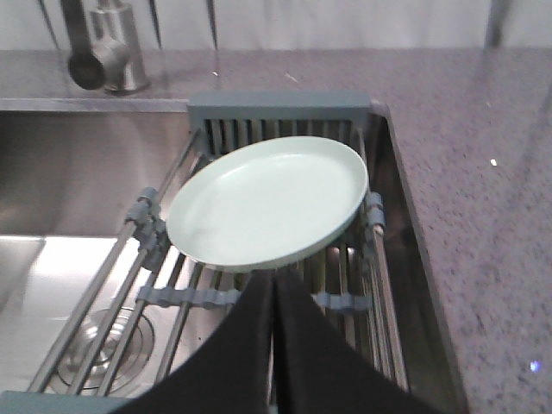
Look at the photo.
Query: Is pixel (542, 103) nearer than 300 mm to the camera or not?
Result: Nope
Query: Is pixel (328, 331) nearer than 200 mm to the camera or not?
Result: Yep
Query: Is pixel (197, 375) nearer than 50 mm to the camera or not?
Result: Nope
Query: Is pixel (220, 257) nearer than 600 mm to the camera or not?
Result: Yep
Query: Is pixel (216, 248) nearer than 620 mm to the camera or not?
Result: Yep
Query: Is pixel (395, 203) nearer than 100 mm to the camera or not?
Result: Nope
